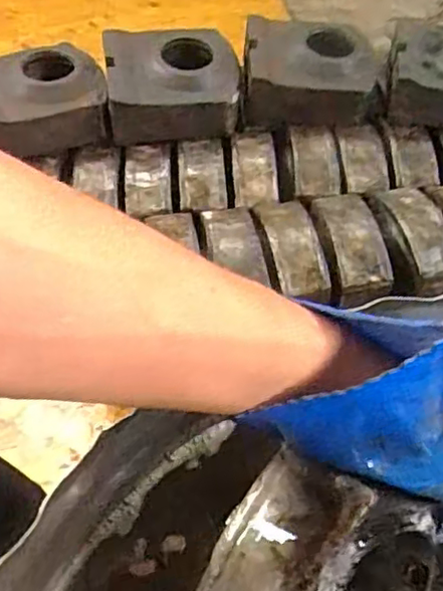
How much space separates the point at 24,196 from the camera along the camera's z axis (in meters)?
0.21

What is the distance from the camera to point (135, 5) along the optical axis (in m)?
1.66

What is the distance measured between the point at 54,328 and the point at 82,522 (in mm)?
212

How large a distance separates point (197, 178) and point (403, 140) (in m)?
0.30

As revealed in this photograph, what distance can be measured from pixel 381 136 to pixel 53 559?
778 millimetres

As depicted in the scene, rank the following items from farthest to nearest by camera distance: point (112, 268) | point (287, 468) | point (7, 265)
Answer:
point (287, 468)
point (112, 268)
point (7, 265)

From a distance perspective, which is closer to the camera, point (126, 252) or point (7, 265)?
point (7, 265)

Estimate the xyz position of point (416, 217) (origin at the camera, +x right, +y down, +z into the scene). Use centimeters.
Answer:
(25.2, -10.0, 83.6)

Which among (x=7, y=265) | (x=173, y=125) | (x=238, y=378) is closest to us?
(x=7, y=265)

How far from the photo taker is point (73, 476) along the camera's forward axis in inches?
13.63

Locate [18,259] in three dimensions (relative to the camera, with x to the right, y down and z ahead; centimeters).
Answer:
(-6.5, -1.1, 20.6)

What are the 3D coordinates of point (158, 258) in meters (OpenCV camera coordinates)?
(-0.024, -0.014, 0.248)

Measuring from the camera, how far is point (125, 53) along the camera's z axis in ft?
3.19

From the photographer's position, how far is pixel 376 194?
35.07 inches

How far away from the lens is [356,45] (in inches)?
37.43

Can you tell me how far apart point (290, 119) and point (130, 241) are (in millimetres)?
775

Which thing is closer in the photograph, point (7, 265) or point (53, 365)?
point (7, 265)

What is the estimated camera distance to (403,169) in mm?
924

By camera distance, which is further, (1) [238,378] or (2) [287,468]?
(2) [287,468]

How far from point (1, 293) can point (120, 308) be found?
0.04m

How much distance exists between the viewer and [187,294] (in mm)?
252

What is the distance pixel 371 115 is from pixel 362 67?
0.223 ft

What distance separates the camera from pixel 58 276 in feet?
0.71
